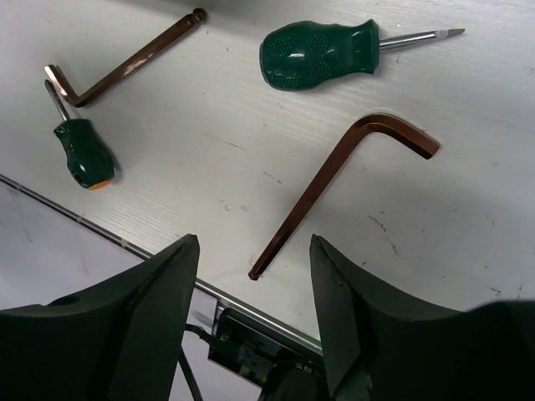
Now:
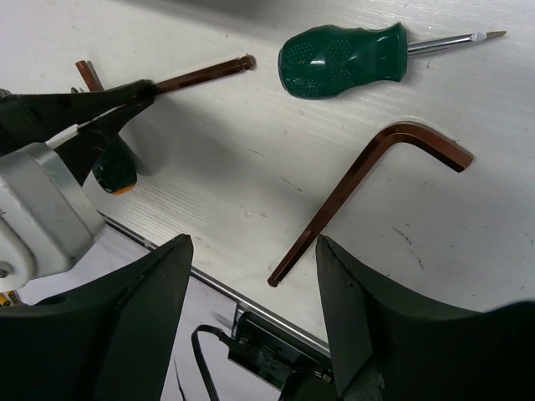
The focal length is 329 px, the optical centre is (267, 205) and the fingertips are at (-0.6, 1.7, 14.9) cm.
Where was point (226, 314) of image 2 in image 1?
[206, 312]
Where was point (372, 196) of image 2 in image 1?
[348, 186]
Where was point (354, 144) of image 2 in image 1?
[331, 135]
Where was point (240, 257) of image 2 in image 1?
[220, 253]
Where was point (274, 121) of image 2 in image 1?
[254, 115]
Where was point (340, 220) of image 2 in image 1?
[319, 210]
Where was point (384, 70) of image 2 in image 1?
[358, 63]
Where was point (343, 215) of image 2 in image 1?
[321, 204]
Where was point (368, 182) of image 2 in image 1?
[344, 172]
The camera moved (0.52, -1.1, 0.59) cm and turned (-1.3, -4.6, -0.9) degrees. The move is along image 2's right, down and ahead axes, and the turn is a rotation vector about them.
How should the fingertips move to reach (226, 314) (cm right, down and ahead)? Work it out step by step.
Match in image 1: (206, 312)
Lens distortion: small
With the camera's turn undone = (206, 312) rotated by (1.3, 4.6, 0.9) degrees = (232, 302)
Disparity in y = 302 − 314 = -12 px
Pixels from centre = 302 − 205 = 97 px
Depth = (focal length × move down − pixels from centre × move ahead) / disparity = (329 × (-1.1) − 97 × 0.59) / (-12) = (-361.9 − 57.23) / (-12) = -419.13 / (-12) = 34.9 cm
Right of the camera = (x − centre x) × depth / focal length = (226 − 267) × 34.9 / 329 = -4.3 cm
Down from the camera = (y − centre y) × depth / focal length = (314 − 205) × 34.9 / 329 = 11.6 cm
From the fingertips = (right, down, depth) − fingertips = (-4.3, 11.6, 34.9) − (-0.6, 1.7, 14.9) = (-3.7, 9.9, 20.0) cm
Between the fingers? no
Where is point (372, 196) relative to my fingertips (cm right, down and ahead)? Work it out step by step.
Match in image 1: (348, 186)
Lens distortion: small
With the camera's turn undone = (348, 186) rotated by (1.3, 4.6, 0.9) degrees = (377, 179)
Disparity in y = 179 − 196 = -17 px
Pixels from centre = 179 − 205 = -26 px
Depth = (focal length × move down − pixels from centre × move ahead) / disparity = (329 × (-1.1) − (-26) × 0.59) / (-17) = (-361.9 − (-15.34)) / (-17) = -346.56 / (-17) = 20.4 cm
Right of the camera = (x − centre x) × depth / focal length = (372 − 267) × 20.4 / 329 = 6.5 cm
Down from the camera = (y − centre y) × depth / focal length = (196 − 205) × 20.4 / 329 = -0.6 cm
From the fingertips = (right, down, depth) − fingertips = (6.5, -0.6, 20.4) − (-0.6, 1.7, 14.9) = (7.1, -2.3, 5.5) cm
Between the fingers? no
